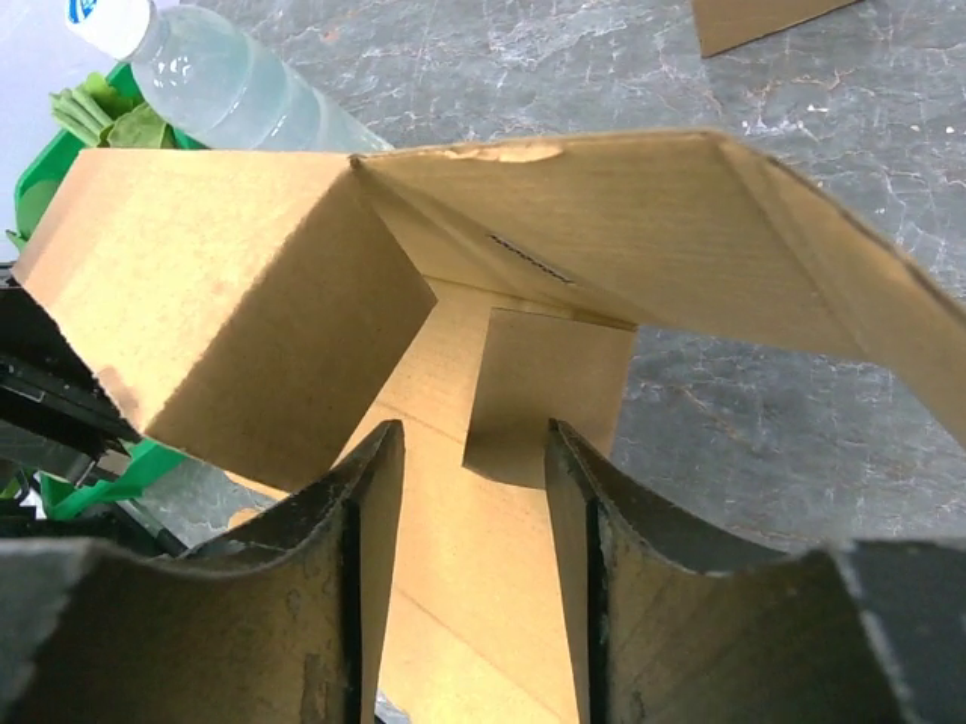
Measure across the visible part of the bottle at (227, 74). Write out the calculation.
Real size ≈ 6.0 cm
Endpoints: (186, 133), (252, 40)
Size in pixels = √((252 − 186)² + (133 − 40)²) = 114 px
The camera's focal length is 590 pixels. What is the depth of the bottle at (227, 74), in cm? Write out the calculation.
Distance = focal length × real size / size in pixels = 590 × 6.0 / 114 = 31.1 cm
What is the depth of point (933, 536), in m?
0.248
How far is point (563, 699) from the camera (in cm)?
18.1
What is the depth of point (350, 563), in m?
0.090
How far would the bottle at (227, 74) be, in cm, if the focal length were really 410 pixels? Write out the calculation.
Distance = focal length × real size / size in pixels = 410 × 6.0 / 114 = 21.6 cm
